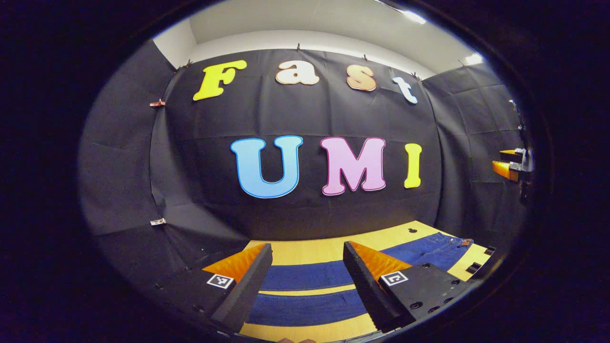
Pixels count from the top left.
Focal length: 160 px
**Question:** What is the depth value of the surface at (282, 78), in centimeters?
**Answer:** Approx. 58.5 cm.

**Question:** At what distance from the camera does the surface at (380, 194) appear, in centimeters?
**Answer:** Approx. 67.8 cm.

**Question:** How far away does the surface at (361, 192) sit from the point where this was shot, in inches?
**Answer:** Approx. 26.6 in.

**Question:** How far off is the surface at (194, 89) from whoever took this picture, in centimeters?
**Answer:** Approx. 55.5 cm.

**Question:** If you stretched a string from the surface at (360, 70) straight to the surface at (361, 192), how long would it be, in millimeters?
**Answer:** Approx. 756 mm.

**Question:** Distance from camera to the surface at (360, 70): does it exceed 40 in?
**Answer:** No.

